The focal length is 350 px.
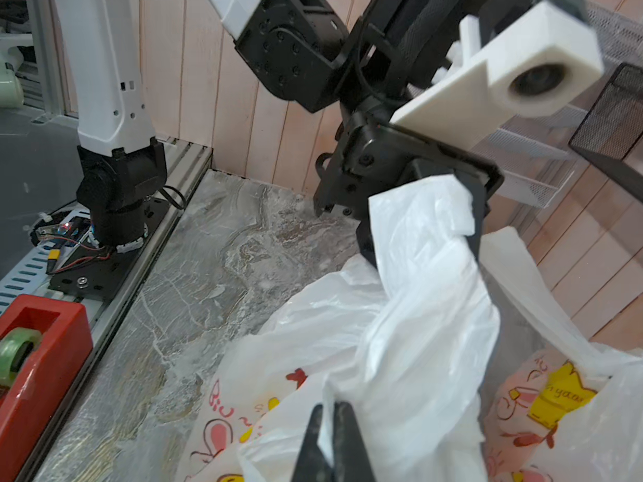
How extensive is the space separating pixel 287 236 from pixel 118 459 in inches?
14.34

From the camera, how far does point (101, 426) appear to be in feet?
1.11

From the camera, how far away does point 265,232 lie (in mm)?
602

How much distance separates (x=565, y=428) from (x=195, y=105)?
75.2cm

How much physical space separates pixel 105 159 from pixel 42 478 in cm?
28.0

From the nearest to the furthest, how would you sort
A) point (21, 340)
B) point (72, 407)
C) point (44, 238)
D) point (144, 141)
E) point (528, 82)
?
1. point (528, 82)
2. point (21, 340)
3. point (72, 407)
4. point (144, 141)
5. point (44, 238)

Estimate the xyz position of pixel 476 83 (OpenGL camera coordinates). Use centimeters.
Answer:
(6.8, 6.5, -14.7)

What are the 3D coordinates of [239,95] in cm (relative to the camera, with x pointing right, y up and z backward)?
(-16.6, 27.7, -70.3)

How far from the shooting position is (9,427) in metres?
0.28

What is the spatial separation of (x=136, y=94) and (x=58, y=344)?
0.24 metres

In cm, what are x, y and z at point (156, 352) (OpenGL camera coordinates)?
(-18.4, -11.5, -40.3)

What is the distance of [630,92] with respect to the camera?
478mm

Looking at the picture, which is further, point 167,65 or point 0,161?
point 167,65

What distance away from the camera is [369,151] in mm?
172

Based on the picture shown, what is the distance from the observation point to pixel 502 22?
0.453ft

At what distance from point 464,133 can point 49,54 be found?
0.78 meters

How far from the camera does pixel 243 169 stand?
78.9 cm

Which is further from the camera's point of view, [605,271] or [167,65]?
[167,65]

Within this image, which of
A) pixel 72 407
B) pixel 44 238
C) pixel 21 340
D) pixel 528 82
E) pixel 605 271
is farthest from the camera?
pixel 605 271

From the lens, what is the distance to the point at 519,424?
1.129 feet

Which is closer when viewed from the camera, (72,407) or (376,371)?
(376,371)

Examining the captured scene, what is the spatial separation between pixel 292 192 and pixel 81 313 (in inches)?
17.21

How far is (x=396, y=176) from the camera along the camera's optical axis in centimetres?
18.3
